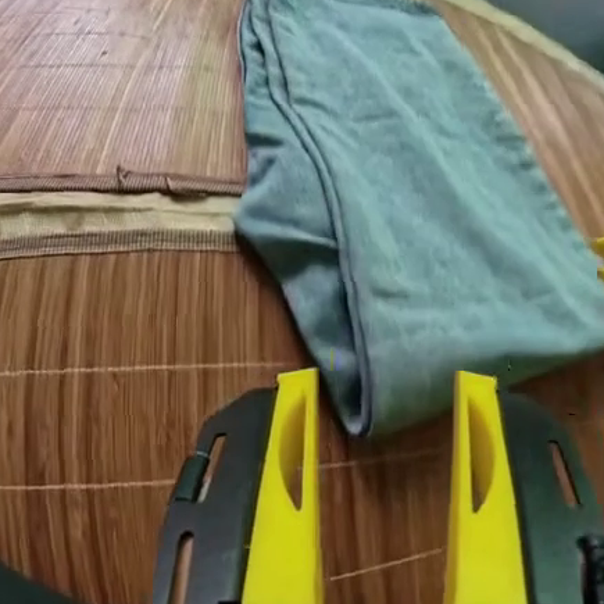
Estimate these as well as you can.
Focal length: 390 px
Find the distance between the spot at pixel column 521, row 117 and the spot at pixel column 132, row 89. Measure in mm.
Somewhere around 531 mm.
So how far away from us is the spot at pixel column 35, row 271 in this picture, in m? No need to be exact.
It's roughly 0.23 m from the lens.
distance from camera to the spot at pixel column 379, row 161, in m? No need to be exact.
I'd estimate 0.33 m.
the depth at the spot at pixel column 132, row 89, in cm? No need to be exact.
Close to 32 cm.
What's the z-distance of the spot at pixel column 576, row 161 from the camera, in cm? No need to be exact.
Its depth is about 53 cm.
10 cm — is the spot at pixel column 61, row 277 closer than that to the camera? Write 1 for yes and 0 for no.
0
